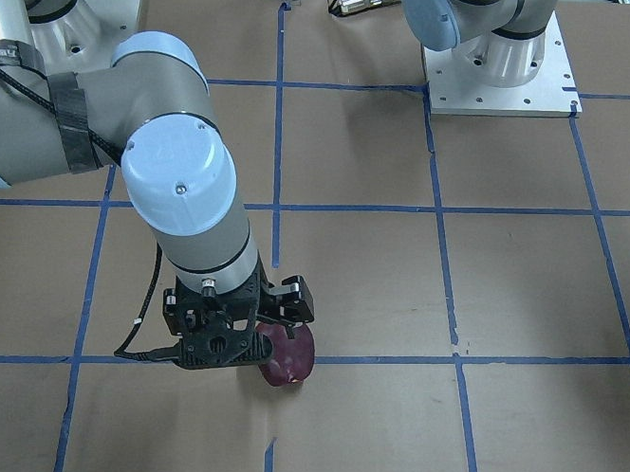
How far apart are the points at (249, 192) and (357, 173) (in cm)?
16.6
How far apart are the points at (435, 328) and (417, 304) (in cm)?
4.1
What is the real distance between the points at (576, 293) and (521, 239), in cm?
10.8
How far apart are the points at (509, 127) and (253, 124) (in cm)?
41.3
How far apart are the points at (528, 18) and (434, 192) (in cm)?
29.9
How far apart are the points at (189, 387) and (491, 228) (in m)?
0.483
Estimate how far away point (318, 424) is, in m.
0.812
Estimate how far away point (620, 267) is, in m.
0.948
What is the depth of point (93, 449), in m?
0.792
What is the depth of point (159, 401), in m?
0.822
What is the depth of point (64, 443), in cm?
78.9
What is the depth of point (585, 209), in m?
0.993
